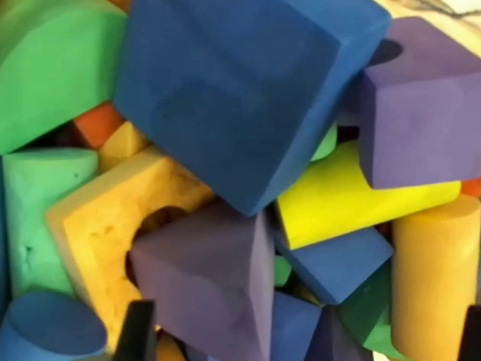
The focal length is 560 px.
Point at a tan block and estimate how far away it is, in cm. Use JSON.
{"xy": [101, 224], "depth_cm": 20.9}
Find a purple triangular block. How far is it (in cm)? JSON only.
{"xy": [207, 281], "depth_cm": 18.6}
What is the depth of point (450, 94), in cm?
17.1
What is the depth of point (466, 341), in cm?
15.7
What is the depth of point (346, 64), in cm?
17.1
